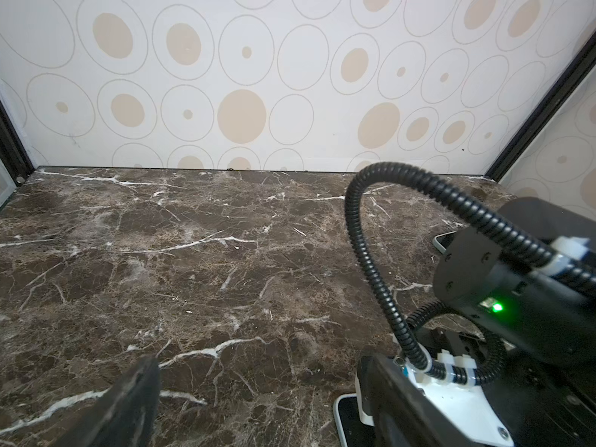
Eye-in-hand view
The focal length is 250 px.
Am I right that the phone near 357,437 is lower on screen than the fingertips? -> yes
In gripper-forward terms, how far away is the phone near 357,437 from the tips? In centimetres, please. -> 6.7 centimetres
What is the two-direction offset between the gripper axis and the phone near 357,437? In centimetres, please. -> right by 9.1 centimetres / down by 18.6 centimetres
